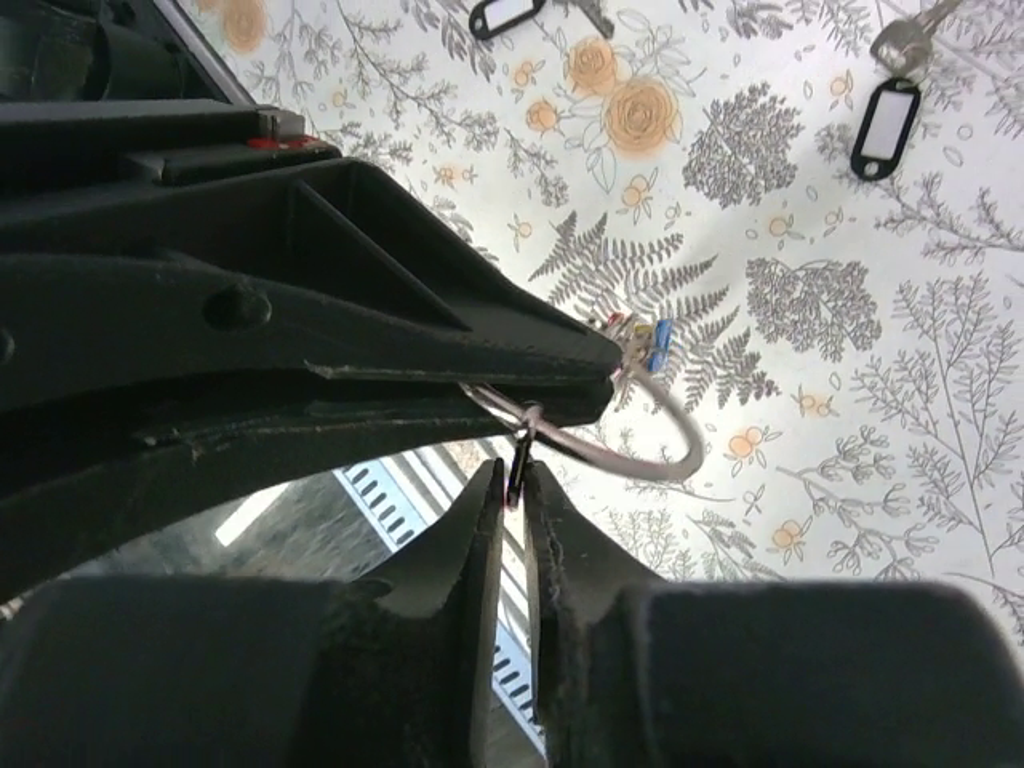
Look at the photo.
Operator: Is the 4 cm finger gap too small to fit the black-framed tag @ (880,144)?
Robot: Nope.
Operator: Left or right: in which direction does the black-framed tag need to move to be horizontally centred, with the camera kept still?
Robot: Left.
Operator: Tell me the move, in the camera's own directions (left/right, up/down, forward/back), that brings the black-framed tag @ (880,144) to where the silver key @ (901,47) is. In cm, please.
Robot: 0.6 cm to the right, then 4.4 cm up, then 0.8 cm back.
